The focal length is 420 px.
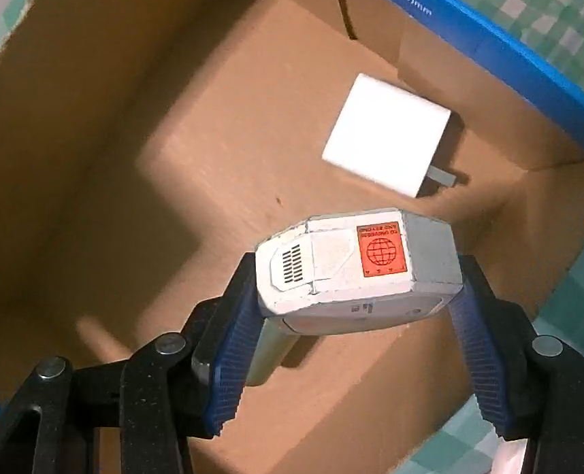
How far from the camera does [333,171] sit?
0.734 feet

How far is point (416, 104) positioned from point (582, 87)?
45.9 centimetres

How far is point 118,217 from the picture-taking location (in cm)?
25.6

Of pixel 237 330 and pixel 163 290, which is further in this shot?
pixel 163 290

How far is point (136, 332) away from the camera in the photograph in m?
0.262

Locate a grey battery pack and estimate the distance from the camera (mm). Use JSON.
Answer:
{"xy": [356, 274], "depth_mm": 97}

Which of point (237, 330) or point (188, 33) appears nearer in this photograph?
point (237, 330)

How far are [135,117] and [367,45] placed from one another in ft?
0.493

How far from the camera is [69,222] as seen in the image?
0.874ft

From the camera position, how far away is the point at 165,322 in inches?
10.06

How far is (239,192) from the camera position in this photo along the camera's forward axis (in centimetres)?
23.6

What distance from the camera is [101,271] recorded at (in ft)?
0.864

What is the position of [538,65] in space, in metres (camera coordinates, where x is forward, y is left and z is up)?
(0.099, -0.071, 0.048)

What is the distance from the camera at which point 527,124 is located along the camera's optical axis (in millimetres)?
141

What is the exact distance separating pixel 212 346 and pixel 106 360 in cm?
22.9

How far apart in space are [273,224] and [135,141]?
10.4 centimetres

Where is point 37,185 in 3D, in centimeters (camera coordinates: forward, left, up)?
(22.4, 15.8, 2.3)

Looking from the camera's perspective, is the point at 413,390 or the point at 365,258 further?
the point at 413,390
